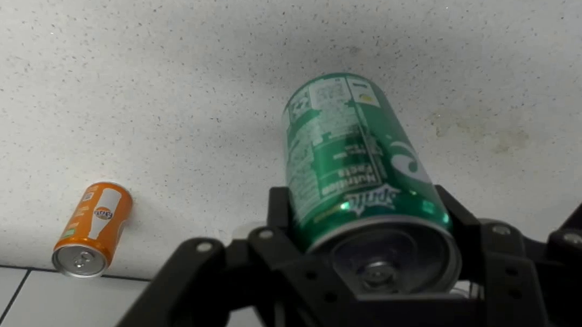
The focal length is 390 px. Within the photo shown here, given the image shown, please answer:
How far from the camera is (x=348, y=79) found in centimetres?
18.5

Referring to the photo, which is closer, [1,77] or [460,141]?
[1,77]

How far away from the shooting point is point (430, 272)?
13.7cm

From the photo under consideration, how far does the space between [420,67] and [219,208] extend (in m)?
0.30

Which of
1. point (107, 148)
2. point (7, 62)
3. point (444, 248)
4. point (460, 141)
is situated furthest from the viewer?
point (460, 141)

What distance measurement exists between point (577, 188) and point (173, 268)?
60.9 centimetres

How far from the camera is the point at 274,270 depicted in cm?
9.9

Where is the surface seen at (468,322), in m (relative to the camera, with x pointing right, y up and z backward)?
(0.039, -0.035, -0.086)

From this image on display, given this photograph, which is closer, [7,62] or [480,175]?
[7,62]

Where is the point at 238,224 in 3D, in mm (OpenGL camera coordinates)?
(-71, -83, -528)

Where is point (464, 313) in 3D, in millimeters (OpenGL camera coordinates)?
(39, -34, -89)

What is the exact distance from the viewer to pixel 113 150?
0.45 metres

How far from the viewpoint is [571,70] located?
1.435ft

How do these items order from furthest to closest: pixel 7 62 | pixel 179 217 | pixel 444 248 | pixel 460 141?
pixel 179 217 → pixel 460 141 → pixel 7 62 → pixel 444 248

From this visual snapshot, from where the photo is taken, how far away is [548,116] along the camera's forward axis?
470 mm

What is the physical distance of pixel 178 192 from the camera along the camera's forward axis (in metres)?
0.49

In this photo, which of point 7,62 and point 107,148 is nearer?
point 7,62

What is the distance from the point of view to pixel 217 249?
0.372 feet

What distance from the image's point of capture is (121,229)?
0.45 m

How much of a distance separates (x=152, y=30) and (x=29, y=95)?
150 mm

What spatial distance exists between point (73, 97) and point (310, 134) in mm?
343

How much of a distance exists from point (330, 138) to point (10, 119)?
16.13 inches

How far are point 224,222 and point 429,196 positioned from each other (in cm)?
41.9
